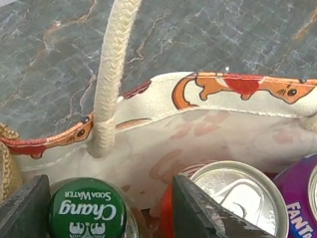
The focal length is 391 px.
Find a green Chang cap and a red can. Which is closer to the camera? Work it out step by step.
Green Chang cap: at (87, 216), depth ≈ 12.9 cm
Red can: at (241, 195), depth ≈ 19.1 cm
Comparison: 12.9 < 19.1
Answer: green Chang cap
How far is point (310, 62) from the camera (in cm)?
36.5
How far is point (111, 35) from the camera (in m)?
0.13
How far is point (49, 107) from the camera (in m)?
0.33
